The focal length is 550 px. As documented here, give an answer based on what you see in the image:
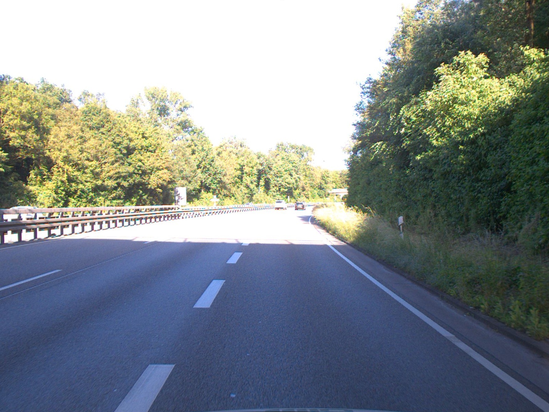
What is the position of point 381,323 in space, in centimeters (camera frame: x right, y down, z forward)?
(140, 147, 726)

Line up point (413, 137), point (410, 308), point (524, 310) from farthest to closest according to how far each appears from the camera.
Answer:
point (413, 137) > point (410, 308) > point (524, 310)

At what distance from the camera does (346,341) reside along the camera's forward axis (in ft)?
20.7

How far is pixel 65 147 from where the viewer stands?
215ft

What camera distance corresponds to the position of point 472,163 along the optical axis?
17749 mm

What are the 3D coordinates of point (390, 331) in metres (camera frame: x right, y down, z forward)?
(1.42, 1.46, 6.75)

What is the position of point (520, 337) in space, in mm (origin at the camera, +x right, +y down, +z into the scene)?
(2891, 1468, 6487)

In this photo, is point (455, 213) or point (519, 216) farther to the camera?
point (455, 213)

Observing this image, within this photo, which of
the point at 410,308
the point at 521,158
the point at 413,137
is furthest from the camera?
the point at 413,137

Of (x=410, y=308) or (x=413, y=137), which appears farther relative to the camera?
(x=413, y=137)

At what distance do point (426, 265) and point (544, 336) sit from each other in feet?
16.8

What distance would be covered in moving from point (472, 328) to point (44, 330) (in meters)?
5.38

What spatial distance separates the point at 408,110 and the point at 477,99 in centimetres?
716

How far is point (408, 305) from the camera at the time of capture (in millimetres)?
8516

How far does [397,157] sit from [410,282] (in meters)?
15.9

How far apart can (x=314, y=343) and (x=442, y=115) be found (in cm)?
1684

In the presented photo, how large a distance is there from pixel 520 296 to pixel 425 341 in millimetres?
2010

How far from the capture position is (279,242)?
21.6 m

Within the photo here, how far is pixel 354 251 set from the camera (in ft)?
58.4

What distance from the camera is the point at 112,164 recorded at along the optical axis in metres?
77.7

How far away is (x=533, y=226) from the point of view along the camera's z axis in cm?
1319

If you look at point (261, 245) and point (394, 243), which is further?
point (261, 245)

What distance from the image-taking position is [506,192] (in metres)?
17.2
